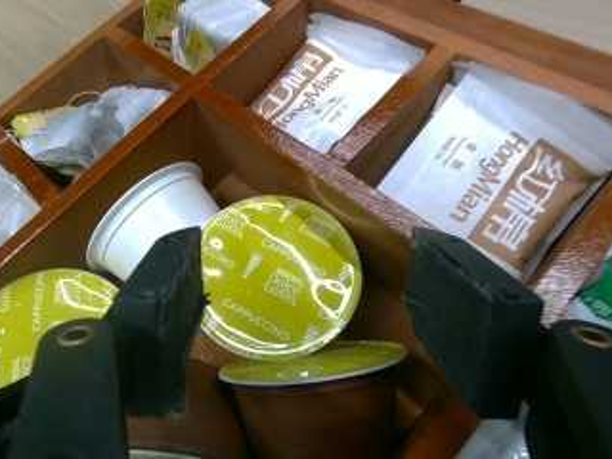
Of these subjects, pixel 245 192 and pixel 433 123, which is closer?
pixel 433 123

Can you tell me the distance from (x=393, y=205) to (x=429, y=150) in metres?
0.03

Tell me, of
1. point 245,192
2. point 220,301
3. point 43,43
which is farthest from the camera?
point 43,43

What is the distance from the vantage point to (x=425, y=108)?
0.14 m

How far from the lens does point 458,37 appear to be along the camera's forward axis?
0.14 metres

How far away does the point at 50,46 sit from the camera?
0.26m

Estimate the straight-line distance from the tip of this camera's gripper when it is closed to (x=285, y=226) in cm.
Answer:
2.1

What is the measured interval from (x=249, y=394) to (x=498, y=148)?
0.10 m

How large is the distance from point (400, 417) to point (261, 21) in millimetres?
146

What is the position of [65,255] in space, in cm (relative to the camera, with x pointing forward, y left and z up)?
(14.0, 8.5, -0.9)

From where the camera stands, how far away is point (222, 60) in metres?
0.15

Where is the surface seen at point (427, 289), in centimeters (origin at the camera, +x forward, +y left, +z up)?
(8.5, -2.4, -1.2)

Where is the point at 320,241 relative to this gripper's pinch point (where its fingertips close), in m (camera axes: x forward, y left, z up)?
(0.017, -0.006, 0.003)

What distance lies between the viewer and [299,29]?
16.5 centimetres

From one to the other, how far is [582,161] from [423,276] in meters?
0.07

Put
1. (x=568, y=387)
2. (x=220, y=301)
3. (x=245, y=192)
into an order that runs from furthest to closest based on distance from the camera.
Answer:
(x=245, y=192)
(x=220, y=301)
(x=568, y=387)

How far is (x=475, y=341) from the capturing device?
7.0cm

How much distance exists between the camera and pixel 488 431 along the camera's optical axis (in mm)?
95

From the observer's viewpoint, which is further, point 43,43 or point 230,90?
point 43,43

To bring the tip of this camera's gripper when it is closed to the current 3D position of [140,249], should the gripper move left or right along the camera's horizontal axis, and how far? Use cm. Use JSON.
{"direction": "left", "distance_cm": 5.2}

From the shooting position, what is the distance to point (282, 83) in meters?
0.16

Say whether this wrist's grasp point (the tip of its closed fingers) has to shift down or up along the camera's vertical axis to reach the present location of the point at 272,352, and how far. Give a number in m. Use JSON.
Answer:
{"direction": "down", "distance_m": 0.028}

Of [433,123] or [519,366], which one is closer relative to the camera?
[519,366]

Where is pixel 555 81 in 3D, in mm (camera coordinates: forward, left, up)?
(125, -71, 43)

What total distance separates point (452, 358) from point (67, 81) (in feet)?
0.59

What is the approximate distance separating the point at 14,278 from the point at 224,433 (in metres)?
0.09

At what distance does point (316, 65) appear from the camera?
16.3 centimetres
